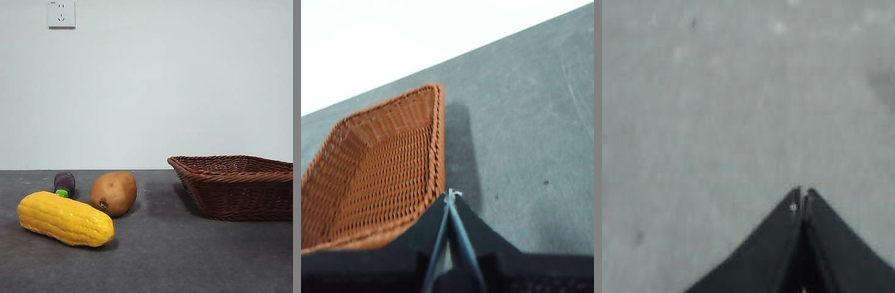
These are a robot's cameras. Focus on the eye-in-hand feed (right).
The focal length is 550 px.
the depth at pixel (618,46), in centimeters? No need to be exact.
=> About 44 centimeters from the camera.
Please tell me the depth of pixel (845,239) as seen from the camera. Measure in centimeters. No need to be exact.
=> Depth: 10 centimeters.
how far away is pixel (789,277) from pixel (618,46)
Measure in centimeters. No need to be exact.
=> Close to 37 centimeters.
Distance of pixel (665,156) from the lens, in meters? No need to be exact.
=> Its depth is about 0.34 meters.
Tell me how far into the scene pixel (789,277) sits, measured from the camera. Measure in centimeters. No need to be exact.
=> It's roughly 10 centimeters from the lens.
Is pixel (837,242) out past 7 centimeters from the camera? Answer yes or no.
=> yes
